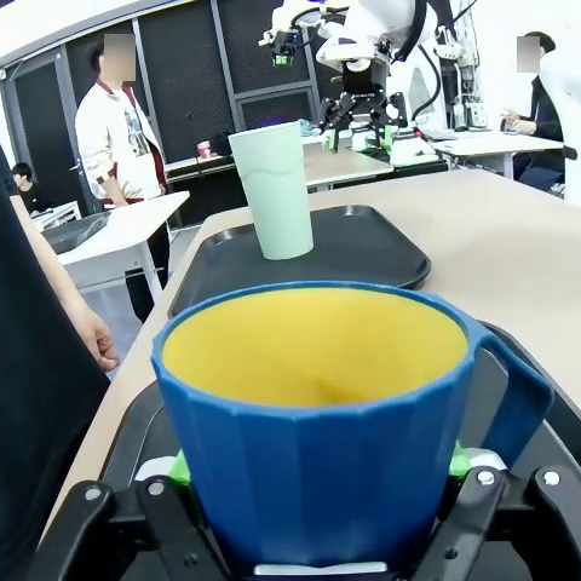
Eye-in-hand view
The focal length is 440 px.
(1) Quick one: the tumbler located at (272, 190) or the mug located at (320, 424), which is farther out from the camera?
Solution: Farther: the tumbler
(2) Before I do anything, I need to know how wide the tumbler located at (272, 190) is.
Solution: Probably around 7.4cm.
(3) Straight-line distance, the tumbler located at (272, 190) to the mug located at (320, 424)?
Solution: ~45.1cm
